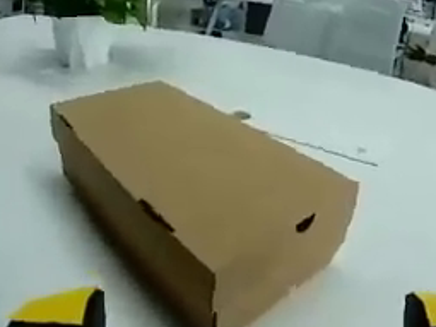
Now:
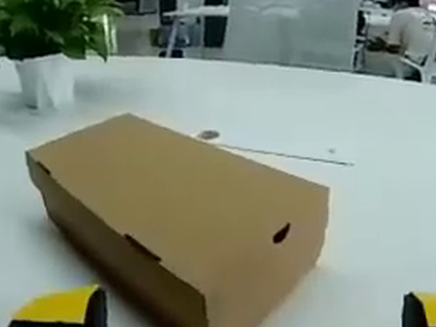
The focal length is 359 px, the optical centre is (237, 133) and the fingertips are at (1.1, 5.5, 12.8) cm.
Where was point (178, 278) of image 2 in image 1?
[189, 251]
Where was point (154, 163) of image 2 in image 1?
[182, 132]
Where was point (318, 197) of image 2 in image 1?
[347, 191]
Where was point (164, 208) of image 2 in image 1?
[186, 178]
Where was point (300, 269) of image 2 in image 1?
[316, 262]
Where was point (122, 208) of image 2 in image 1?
[141, 173]
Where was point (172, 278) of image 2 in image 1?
[182, 250]
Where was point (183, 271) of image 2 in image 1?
[195, 246]
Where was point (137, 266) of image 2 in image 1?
[147, 234]
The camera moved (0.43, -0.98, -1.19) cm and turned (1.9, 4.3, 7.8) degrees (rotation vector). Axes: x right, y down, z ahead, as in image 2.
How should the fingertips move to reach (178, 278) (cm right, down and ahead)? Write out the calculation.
Same point in image 1: (189, 251)
Lens distortion: too large to triangulate
Depth ≈ 20.7 cm
Right of the camera ≈ -3.7 cm
Down from the camera ≈ 8.9 cm
Offset = (right, down, depth) − fingertips = (-3.7, 8.9, 20.7) − (1.1, 5.5, 12.8) = (-4.8, 3.4, 7.9) cm
If I closed now, would that point be between the fingertips? no
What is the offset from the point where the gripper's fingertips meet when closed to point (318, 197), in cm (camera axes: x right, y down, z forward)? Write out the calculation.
Same point in image 1: (347, 191)
Lens distortion: small
Without the rotation = (347, 191) rotated by (-1.9, -4.3, -7.8) degrees = (326, 188)
Shift in y = 188 − 197 = -9 px, too small to triangulate
Depth ≈ 28.8 cm
Right of the camera ≈ 6.7 cm
Down from the camera ≈ 5.3 cm
Offset = (right, down, depth) − fingertips = (6.7, 5.3, 28.8) − (1.1, 5.5, 12.8) = (5.6, -0.2, 16.0) cm
If I closed now, would that point be between the fingertips? no
